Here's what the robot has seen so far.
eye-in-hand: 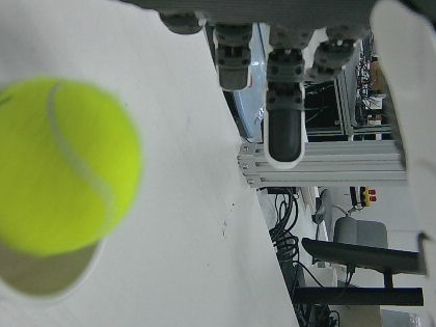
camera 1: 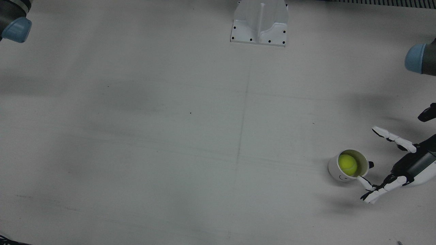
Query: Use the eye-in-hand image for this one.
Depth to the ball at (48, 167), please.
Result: It's roughly 16.3cm from the lens.
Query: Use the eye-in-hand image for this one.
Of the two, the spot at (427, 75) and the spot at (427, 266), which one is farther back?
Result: It's the spot at (427, 266).
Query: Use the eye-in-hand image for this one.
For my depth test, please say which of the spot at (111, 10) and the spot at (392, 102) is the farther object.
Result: The spot at (111, 10).
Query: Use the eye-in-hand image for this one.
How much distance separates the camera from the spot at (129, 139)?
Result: The spot at (129, 139) sits about 17.8cm away.
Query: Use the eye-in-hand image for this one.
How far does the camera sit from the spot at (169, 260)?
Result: It's roughly 50.6cm from the lens.
